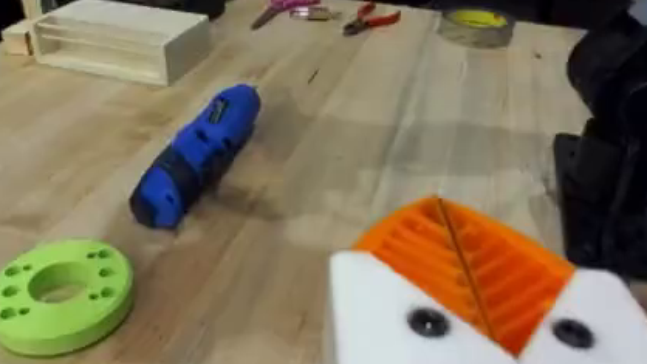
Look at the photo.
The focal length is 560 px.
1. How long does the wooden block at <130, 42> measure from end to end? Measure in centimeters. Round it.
It comes to about 21 cm.
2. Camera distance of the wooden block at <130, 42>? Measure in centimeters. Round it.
65 cm or so.
